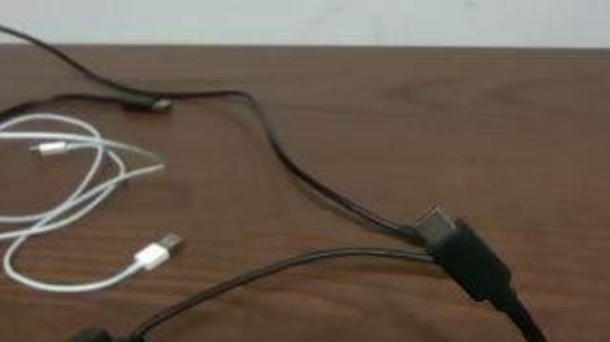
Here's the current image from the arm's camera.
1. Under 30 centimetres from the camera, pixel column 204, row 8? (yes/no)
no
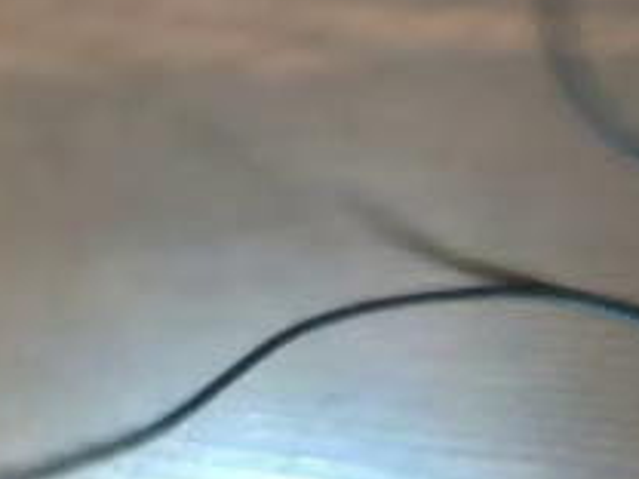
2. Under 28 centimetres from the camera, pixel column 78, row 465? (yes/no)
no
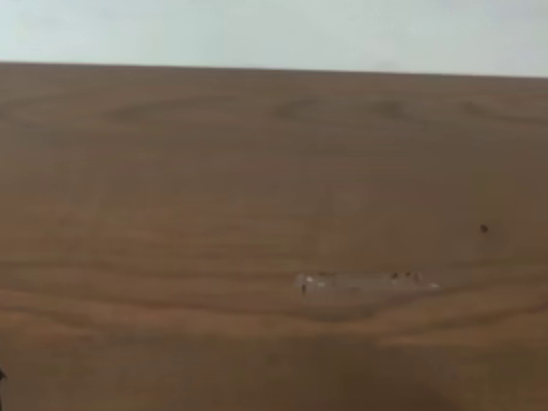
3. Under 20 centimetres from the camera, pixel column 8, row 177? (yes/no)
no
